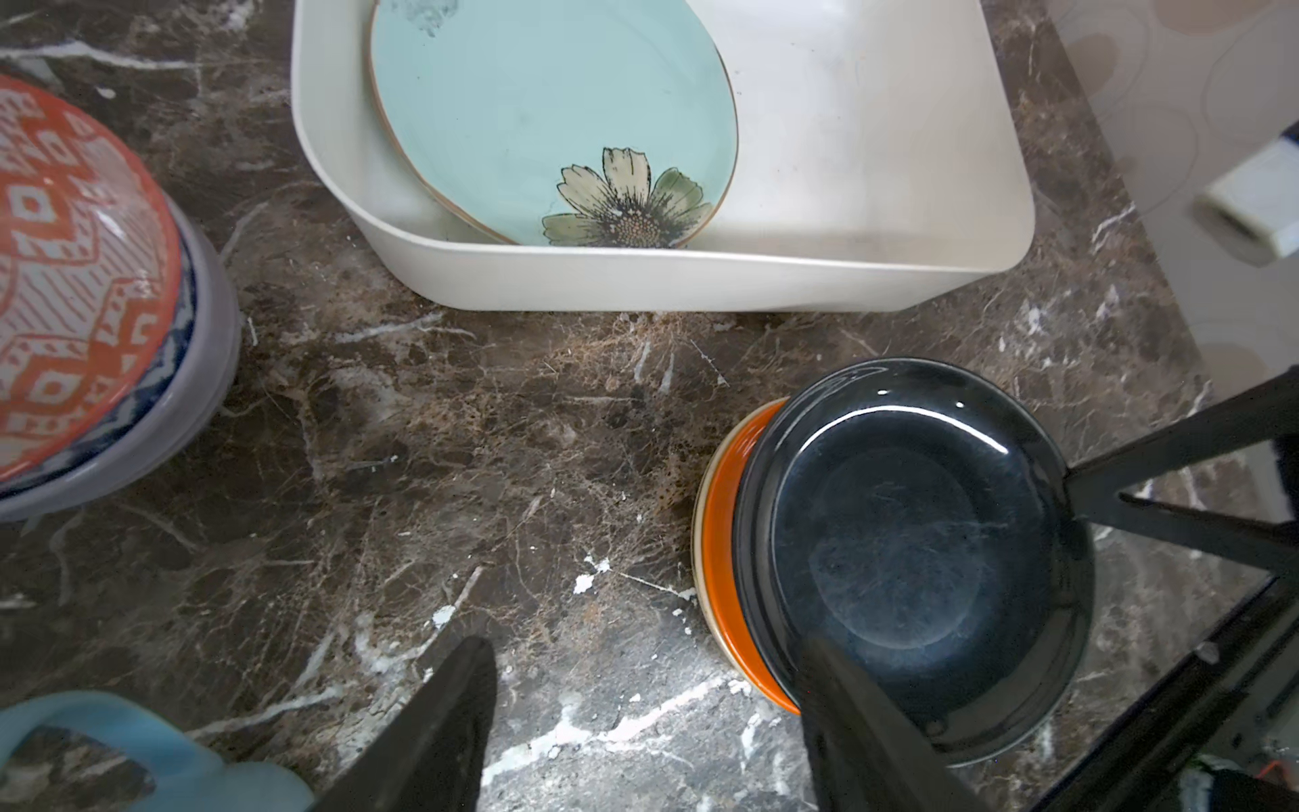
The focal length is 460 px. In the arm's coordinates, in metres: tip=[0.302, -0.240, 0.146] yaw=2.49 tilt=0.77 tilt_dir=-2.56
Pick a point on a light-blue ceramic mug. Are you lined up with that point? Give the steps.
Light-blue ceramic mug: at (141, 745)
Where the gripper would land if lowered vertically: (553, 590)
Gap right in the picture ≈ -0.130 m
Gap up in the picture ≈ -0.032 m
Picture right, in the arm's axes = (cos(yaw), sin(yaw)) = (cos(2.49), sin(2.49)) = (-0.795, 0.606)
Picture up, in the arm's axes = (-sin(yaw), cos(yaw)) = (-0.606, -0.795)
Move = gap right · picture right + gap up · picture up = -0.130 · (-0.795, 0.606) + (-0.032) · (-0.606, -0.795) = (0.123, -0.053) m
Goal = tip + move = (0.302, -0.240) + (0.123, -0.053) = (0.425, -0.293) m
Length of the move = √(0.123² + (-0.053)²) = 0.134 m
Lined up (within 0.02 m)? 0.134 ≥ 0.02, so no
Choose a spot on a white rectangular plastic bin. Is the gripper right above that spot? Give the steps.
White rectangular plastic bin: at (633, 281)
Where the gripper would land if lowered vertically: (553, 590)
Gap right in the picture ≈ 0.023 m
Gap up in the picture ≈ 0.127 m
Picture right, in the arm's axes = (cos(yaw), sin(yaw)) = (cos(2.49), sin(2.49)) = (-0.795, 0.606)
Picture up, in the arm's axes = (-sin(yaw), cos(yaw)) = (-0.606, -0.795)
Move = gap right · picture right + gap up · picture up = 0.023 · (-0.795, 0.606) + 0.127 · (-0.606, -0.795) = (-0.095, -0.087) m
Goal = tip + move = (0.302, -0.240) + (-0.095, -0.087) = (0.207, -0.327) m
Length of the move = √((-0.095)² + (-0.087)²) = 0.129 m
Lined up (within 0.02 m)? 0.129 ≥ 0.02, so no
